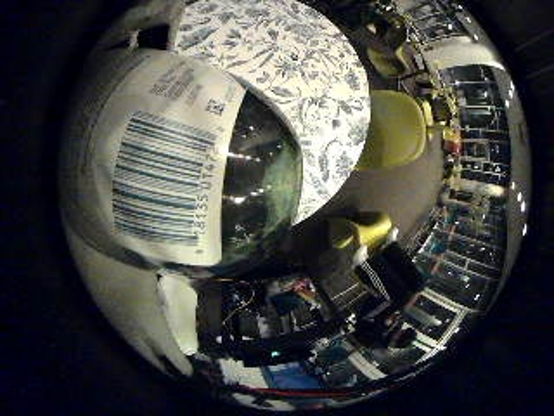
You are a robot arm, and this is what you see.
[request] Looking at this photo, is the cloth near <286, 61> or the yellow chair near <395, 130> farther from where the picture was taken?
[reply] the yellow chair
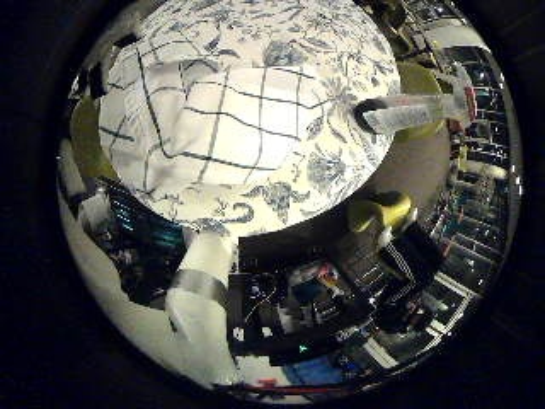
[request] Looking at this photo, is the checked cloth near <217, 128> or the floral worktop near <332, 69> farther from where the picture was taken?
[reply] the floral worktop
